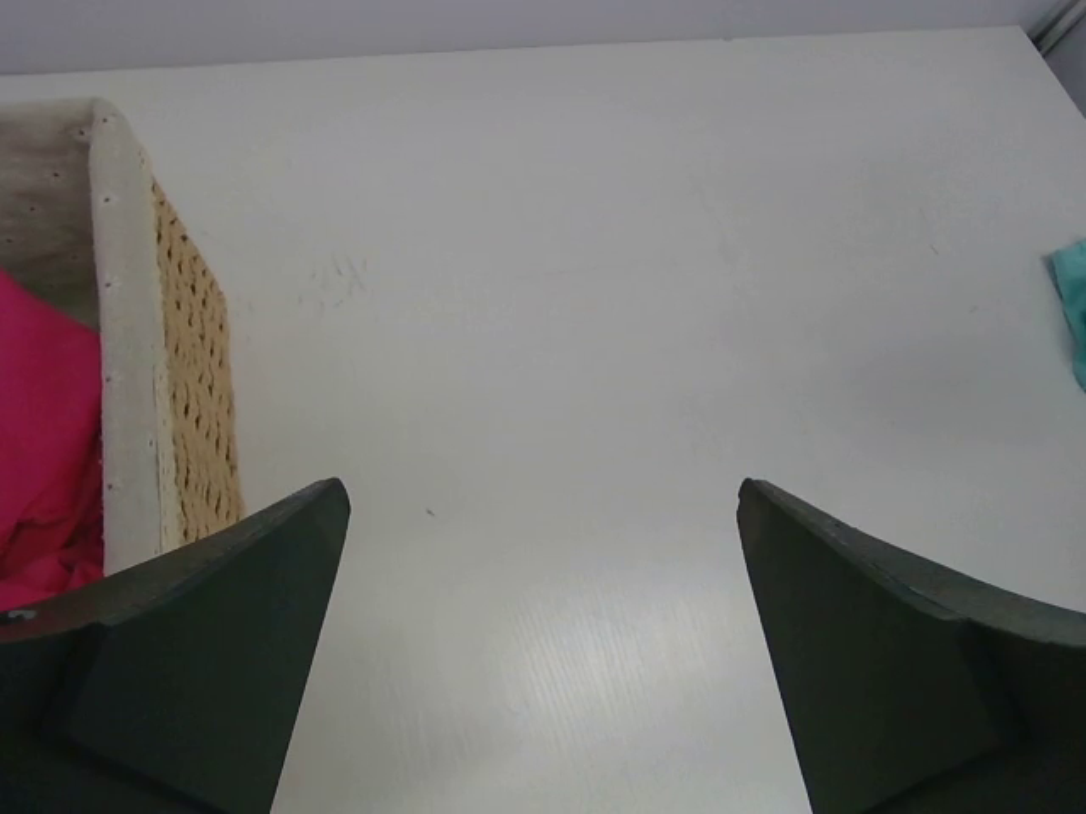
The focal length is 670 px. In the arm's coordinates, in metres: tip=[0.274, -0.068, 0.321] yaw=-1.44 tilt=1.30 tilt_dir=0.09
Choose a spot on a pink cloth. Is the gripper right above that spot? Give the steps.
Pink cloth: at (51, 356)
Going straight down, the gripper lands at: (467, 634)
Offset right in the picture ≈ -0.203 m
Offset up in the picture ≈ 0.100 m
Picture right, in the arm's axes = (cos(yaw), sin(yaw)) = (cos(-1.44), sin(-1.44)) = (0.130, -0.991)
Picture up, in the arm's axes = (-sin(yaw), cos(yaw)) = (0.991, 0.130)
Move = offset right × picture right + offset up × picture up = -0.203 × (0.130, -0.991) + 0.100 × (0.991, 0.130) = (0.073, 0.214) m
New position = tip + move = (0.274, -0.068) + (0.073, 0.214) = (0.347, 0.146) m
Length of the move = √(0.073² + 0.214²) = 0.226 m
Lined up (within 0.02 m)? 0.226 ≥ 0.02, so no
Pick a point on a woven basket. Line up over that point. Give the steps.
Woven basket: at (95, 241)
Going straight down, the gripper lands at: (467, 634)
Offset right in the picture ≈ -0.187 m
Offset up in the picture ≈ 0.150 m
Picture right, in the arm's axes = (cos(yaw), sin(yaw)) = (cos(-1.44), sin(-1.44)) = (0.130, -0.991)
Picture up, in the arm's axes = (-sin(yaw), cos(yaw)) = (0.991, 0.130)
Move = offset right × picture right + offset up × picture up = -0.187 × (0.130, -0.991) + 0.150 × (0.991, 0.130) = (0.124, 0.205) m
New position = tip + move = (0.274, -0.068) + (0.124, 0.205) = (0.398, 0.137) m
Length of the move = √(0.124² + 0.205²) = 0.240 m
Lined up before moving (within 0.02 m)? 0.240 ≥ 0.02, so no
